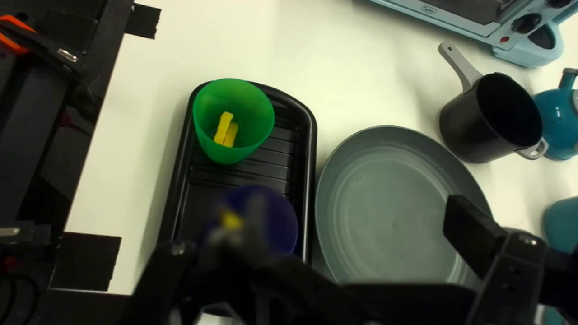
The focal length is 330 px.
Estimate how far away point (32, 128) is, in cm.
32.0
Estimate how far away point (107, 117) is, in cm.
35.7
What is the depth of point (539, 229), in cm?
49.9
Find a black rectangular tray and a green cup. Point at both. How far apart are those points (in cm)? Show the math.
Black rectangular tray: pixel (277, 167), depth ≈ 39.7 cm
Green cup: pixel (233, 96), depth ≈ 34.7 cm
Offset across the image ≈ 8.8 cm
Depth offset = 39.7 - 34.7 = 5.0 cm
Straight-line distance = √(offset across the image² + depth offset²) = √(8.8² + 5.0²) = 10.1 cm
